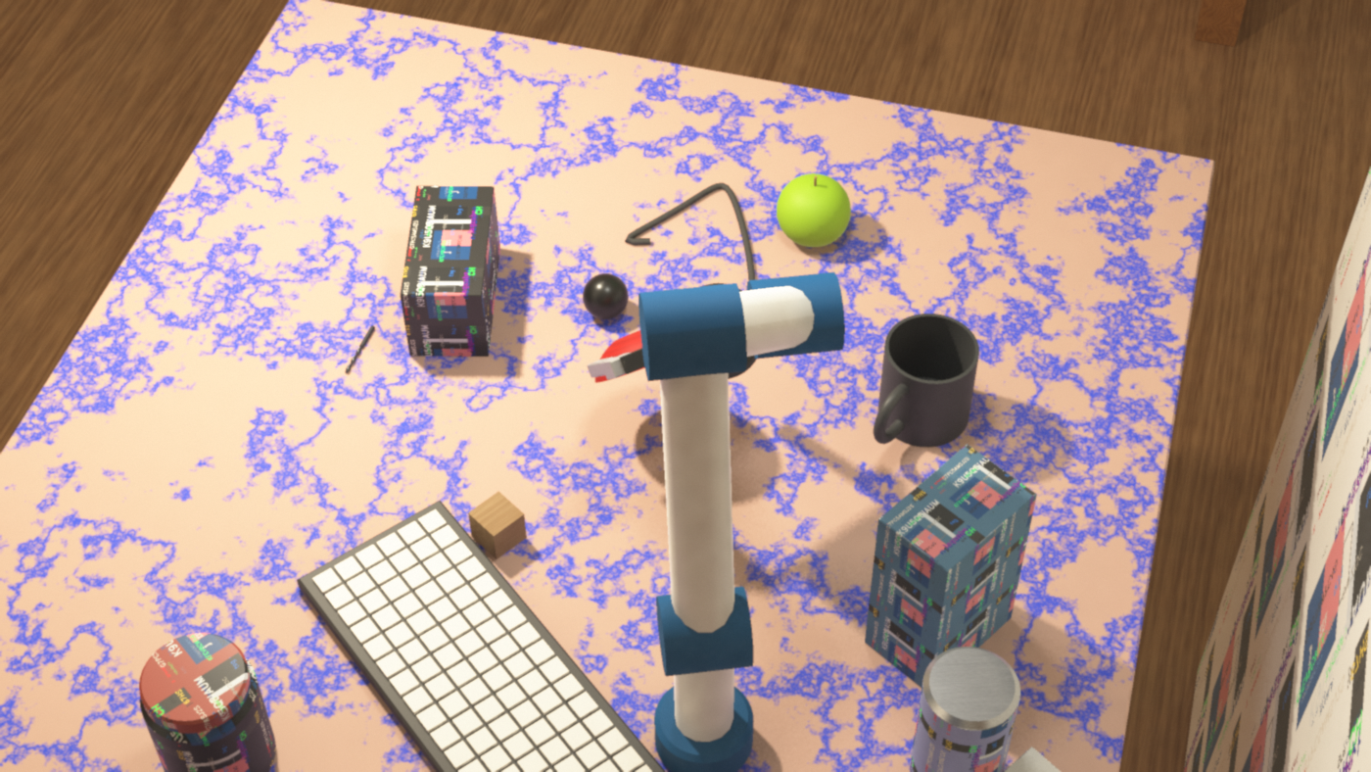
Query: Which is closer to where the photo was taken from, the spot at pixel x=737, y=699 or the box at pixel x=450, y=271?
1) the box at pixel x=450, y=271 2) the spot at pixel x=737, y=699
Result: 2
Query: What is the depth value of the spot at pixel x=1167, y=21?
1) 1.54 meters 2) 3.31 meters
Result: 2
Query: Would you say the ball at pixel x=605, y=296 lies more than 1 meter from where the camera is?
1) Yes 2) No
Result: 1
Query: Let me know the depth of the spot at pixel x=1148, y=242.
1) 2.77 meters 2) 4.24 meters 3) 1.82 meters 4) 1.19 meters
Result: 3
